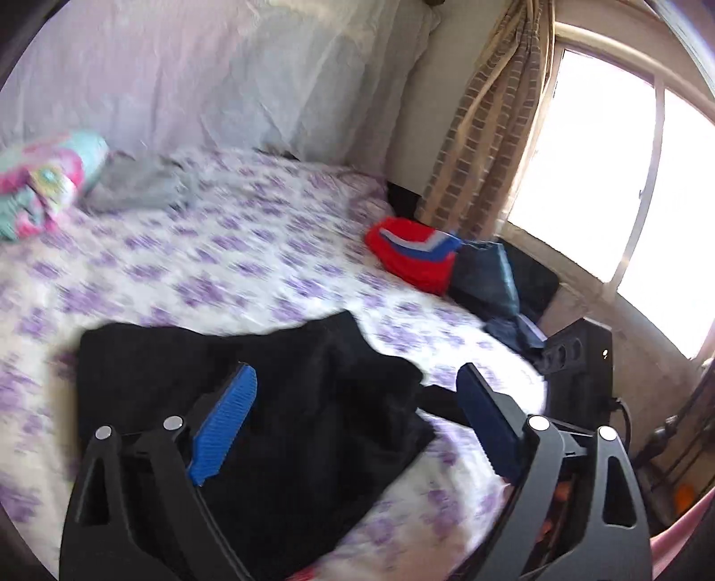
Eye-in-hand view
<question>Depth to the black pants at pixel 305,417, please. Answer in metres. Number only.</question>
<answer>0.203</answer>
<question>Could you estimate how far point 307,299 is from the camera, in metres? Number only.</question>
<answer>0.384</answer>
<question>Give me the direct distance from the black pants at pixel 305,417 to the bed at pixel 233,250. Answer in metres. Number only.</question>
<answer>0.326</answer>
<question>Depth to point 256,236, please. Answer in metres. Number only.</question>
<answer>0.506</answer>
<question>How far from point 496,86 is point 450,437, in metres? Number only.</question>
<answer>1.024</answer>
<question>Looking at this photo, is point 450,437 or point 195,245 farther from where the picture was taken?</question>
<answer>point 195,245</answer>
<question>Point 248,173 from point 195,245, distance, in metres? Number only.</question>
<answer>0.380</answer>
